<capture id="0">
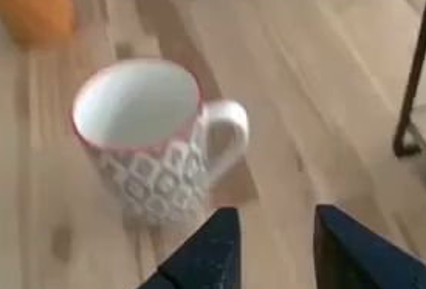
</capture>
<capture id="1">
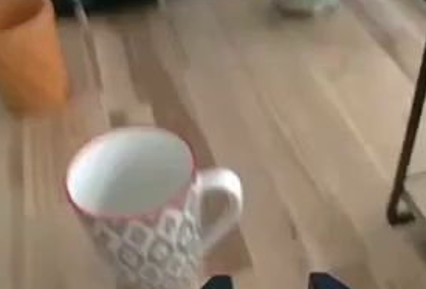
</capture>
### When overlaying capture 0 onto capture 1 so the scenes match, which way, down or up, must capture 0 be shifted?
down

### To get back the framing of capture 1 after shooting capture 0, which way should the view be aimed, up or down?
up

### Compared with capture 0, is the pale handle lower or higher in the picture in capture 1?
lower

